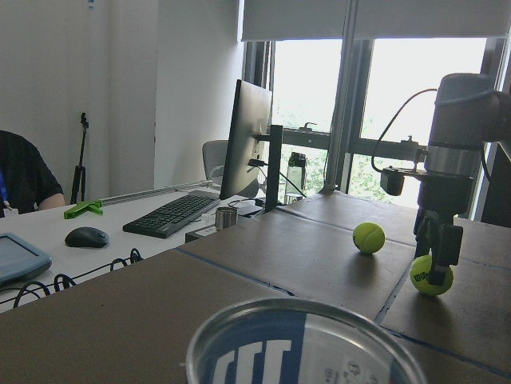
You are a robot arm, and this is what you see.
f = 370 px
To push the mouse closer to the fuzzy neon yellow-green tennis ball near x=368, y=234, which way in the camera image should the gripper shove it, left or right? right
Would it be false to say the fuzzy neon yellow-green tennis ball is to the right of the mouse from the camera's view? no
